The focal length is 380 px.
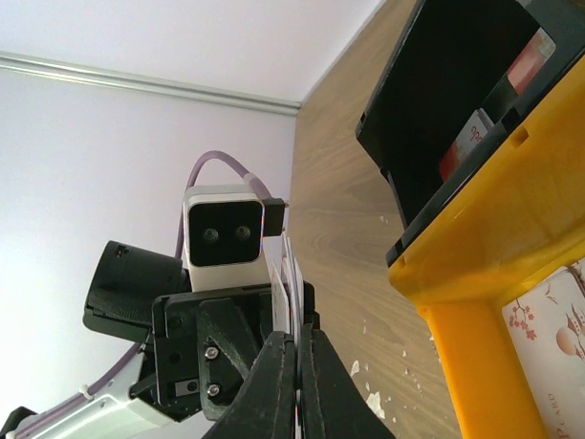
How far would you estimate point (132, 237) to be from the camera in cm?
80.8

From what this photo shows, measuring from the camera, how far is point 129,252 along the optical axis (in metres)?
0.276

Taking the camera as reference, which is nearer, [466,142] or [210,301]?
[210,301]

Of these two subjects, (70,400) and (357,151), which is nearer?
(70,400)

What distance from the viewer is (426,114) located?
0.262m

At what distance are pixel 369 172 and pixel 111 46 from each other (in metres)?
0.558

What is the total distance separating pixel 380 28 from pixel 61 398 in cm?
89.1

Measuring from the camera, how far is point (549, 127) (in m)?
0.122

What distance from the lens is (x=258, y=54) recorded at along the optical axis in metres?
0.656

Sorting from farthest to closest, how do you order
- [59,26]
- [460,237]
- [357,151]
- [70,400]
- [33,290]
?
[33,290] > [59,26] > [357,151] > [70,400] > [460,237]

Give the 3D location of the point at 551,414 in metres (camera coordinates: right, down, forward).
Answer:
(0.130, 0.098, 0.185)

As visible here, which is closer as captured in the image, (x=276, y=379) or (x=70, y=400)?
(x=276, y=379)

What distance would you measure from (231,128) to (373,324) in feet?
2.033

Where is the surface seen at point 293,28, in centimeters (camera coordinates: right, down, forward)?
(0.2, -28.6, 55.7)

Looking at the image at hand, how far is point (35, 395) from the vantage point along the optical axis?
0.755 m

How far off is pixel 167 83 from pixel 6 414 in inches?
29.29

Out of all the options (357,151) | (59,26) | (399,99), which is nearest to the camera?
(399,99)

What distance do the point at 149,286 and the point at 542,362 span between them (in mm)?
248

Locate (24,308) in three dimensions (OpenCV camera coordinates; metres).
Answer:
(-0.541, 0.179, 0.751)

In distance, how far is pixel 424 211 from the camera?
0.183 meters

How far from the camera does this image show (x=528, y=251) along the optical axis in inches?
7.11

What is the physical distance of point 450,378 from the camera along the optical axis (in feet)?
0.672

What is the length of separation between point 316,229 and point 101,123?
1.746 feet
